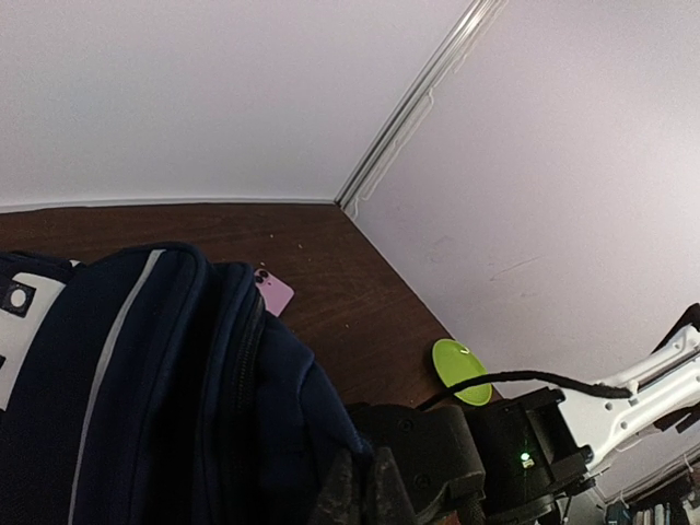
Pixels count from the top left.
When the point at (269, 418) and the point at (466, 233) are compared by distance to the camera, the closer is the point at (269, 418).
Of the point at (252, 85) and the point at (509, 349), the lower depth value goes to the point at (252, 85).
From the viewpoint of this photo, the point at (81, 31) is twenty-nine centimetres away.
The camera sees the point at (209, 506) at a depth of nine centimetres.
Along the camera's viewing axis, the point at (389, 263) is ninety-one centimetres out.
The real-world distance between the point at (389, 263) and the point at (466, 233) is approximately twenty-one centimetres.
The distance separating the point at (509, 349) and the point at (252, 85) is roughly seventy-two centimetres.
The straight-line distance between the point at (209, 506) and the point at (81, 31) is fifty-one centimetres.
